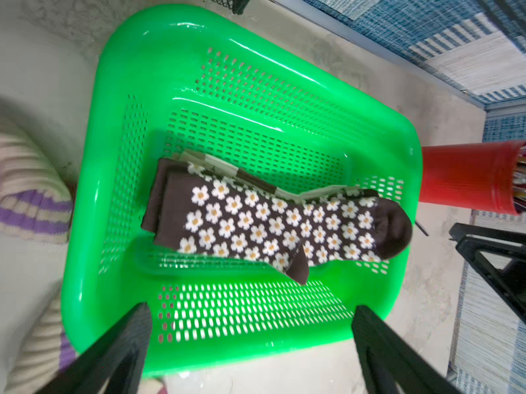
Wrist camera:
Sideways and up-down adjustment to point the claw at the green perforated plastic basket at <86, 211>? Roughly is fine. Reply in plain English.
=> I'd say 4 inches left and 1 inch up.
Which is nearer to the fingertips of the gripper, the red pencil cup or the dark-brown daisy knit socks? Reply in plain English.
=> The dark-brown daisy knit socks are nearer.
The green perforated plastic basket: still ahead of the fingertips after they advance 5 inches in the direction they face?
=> no
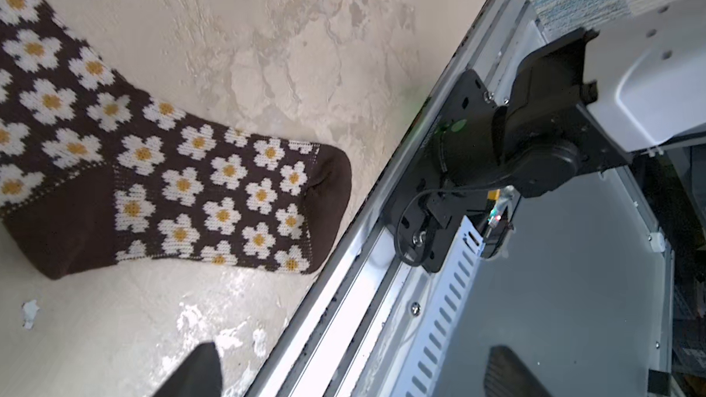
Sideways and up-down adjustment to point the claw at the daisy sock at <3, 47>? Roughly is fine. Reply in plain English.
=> I'd say 6 inches left and 2 inches up.
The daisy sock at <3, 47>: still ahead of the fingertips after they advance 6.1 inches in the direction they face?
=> no
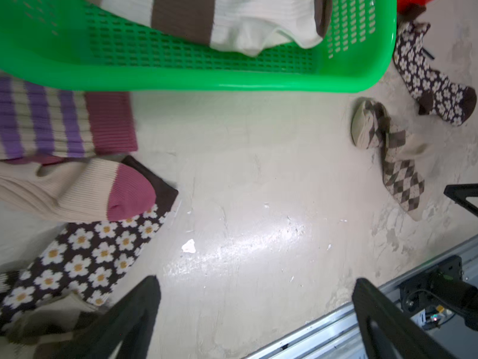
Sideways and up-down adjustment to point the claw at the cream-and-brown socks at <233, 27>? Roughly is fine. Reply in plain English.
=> I'd say 1 inch left and 5 inches up.
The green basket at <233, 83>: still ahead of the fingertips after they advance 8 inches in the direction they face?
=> no
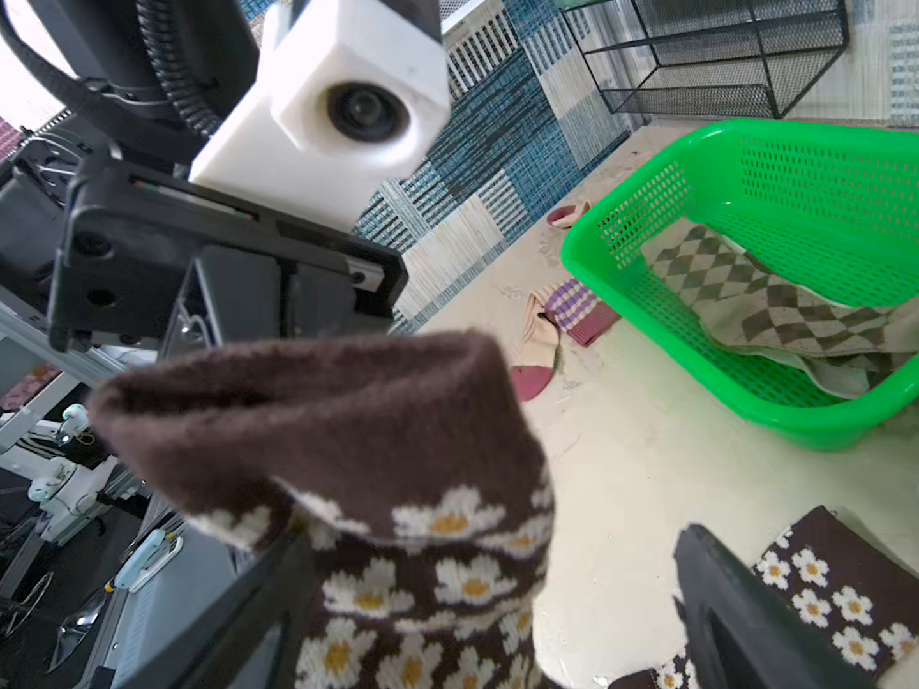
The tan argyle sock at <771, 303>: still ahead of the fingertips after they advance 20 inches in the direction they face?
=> no
